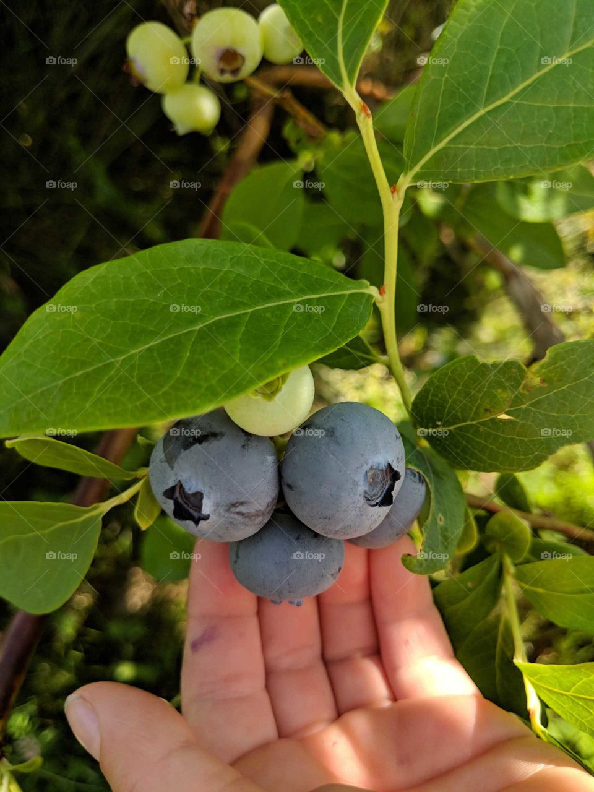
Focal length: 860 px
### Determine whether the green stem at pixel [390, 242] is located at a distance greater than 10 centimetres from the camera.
Yep.

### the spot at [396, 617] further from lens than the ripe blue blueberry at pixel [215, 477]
Yep.

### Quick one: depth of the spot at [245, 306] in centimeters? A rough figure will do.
13 centimetres.

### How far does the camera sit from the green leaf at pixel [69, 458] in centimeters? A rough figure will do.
15 centimetres.

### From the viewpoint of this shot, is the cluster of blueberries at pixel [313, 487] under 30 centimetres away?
Yep.

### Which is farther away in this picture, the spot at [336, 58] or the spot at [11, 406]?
The spot at [336, 58].

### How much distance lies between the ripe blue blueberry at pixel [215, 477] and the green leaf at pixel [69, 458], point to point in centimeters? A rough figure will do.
3 centimetres.

